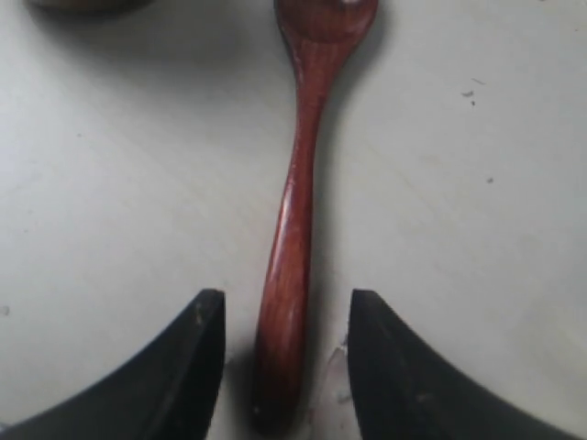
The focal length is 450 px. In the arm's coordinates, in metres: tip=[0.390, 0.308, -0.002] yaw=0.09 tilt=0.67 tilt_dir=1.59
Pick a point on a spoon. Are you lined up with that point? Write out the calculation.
Spoon: at (323, 31)
Where the gripper would land, going straight down: (287, 322)
Error right in the image ~ 0.012 m
Error up in the image ~ 0.104 m
Image right, in the arm's axes = (cos(yaw), sin(yaw)) = (cos(0.09), sin(0.09)) = (0.996, 0.090)
Image up, in the arm's axes = (-sin(yaw), cos(yaw)) = (-0.090, 0.996)
Move = error right * image right + error up * image up = 0.012 * (0.996, 0.090) + 0.104 * (-0.090, 0.996) = (0.003, 0.105) m
New position = tip + move = (0.390, 0.308) + (0.003, 0.105) = (0.393, 0.413) m
Distance to move = sqrt(0.003**2 + 0.105**2) = 0.105 m
Lined up (within 0.02 m)? 0.105 >= 0.02, so no
